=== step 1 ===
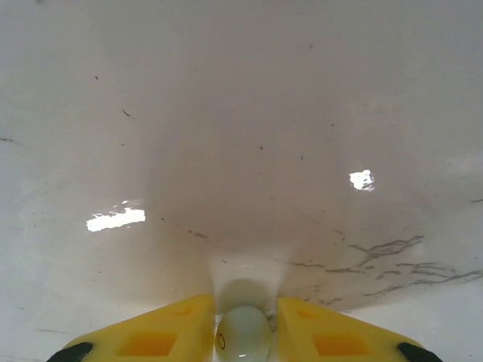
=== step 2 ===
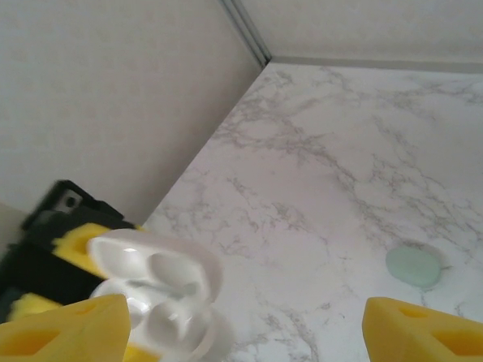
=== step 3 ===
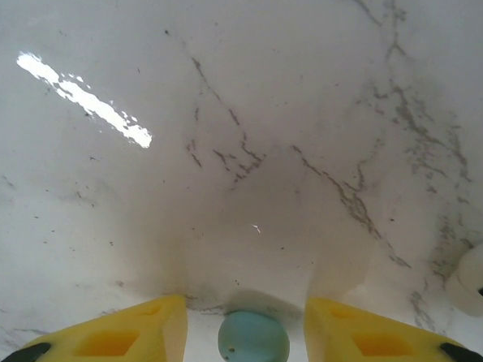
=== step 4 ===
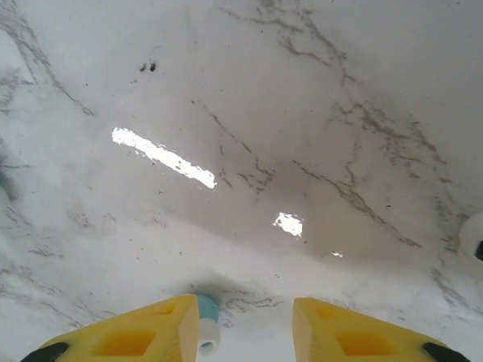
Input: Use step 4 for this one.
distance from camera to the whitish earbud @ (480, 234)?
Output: 7.9 centimeters
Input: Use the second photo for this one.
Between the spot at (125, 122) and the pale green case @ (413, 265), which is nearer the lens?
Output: the pale green case @ (413, 265)
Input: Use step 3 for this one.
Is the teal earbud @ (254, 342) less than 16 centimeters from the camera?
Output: yep
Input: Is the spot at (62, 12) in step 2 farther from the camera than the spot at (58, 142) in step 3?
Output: yep
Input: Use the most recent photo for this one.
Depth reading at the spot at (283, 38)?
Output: 8.3 centimeters
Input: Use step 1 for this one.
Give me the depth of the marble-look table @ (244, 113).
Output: 6.5 centimeters
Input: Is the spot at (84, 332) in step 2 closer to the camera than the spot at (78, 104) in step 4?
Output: yep
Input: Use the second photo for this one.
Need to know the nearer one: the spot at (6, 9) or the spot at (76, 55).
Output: the spot at (6, 9)
